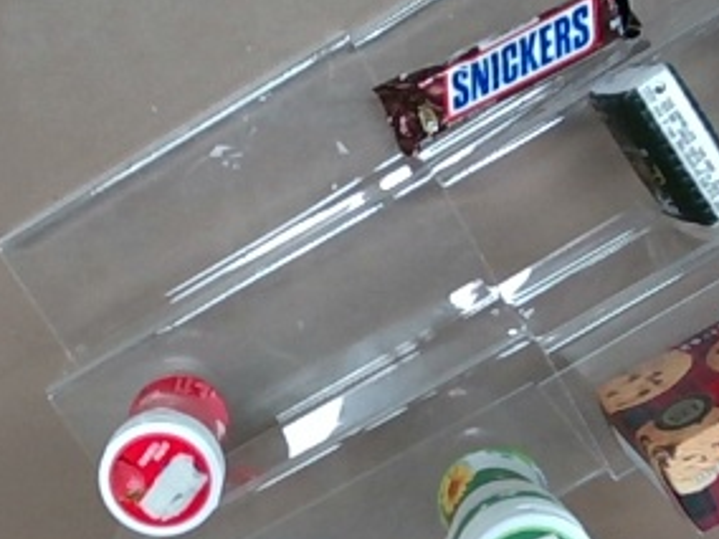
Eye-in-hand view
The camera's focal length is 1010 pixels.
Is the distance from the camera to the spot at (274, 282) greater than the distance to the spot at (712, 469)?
yes

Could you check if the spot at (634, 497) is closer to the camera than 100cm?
yes

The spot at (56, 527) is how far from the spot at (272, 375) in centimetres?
approximately 16.2cm

